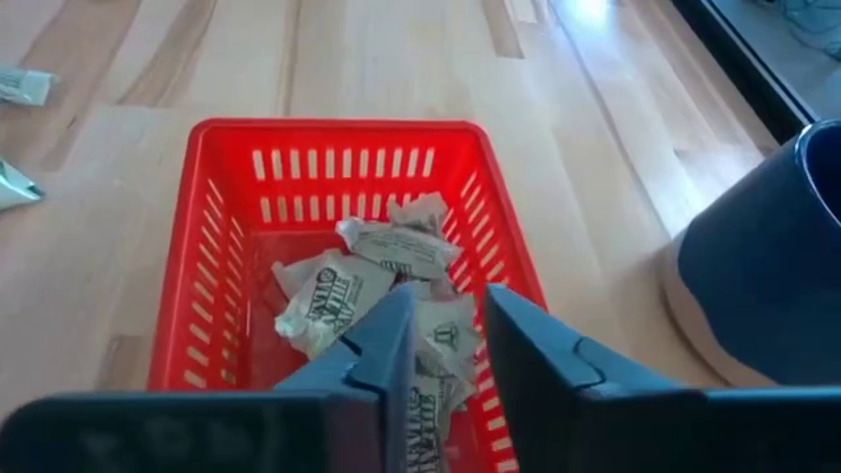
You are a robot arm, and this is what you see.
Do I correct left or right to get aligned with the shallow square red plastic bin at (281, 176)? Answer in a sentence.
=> To bring the tool in line with the shallow square red plastic bin, nudge it left.
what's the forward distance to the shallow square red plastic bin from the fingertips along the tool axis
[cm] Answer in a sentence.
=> In the gripper's forward direction, the gap from the tips to the shallow square red plastic bin measures 7.6 cm.
